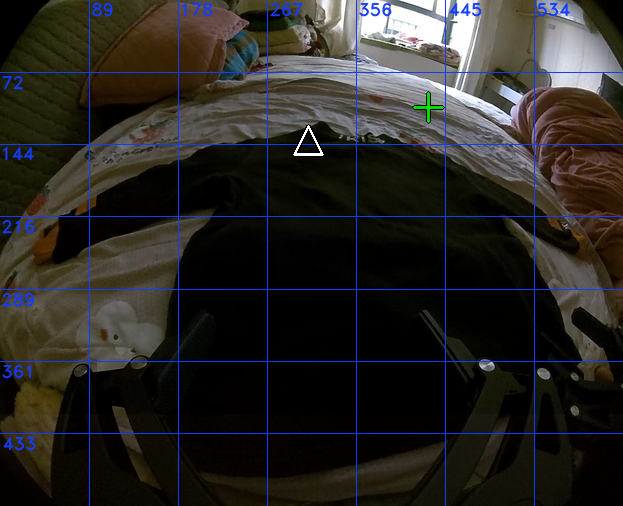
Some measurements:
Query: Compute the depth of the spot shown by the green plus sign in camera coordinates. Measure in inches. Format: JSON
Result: {"value_in": 25.5}
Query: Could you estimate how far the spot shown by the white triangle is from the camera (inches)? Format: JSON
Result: {"value_in": 14.7}
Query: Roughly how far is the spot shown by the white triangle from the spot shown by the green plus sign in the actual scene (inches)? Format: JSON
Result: {"value_in": 22.7}
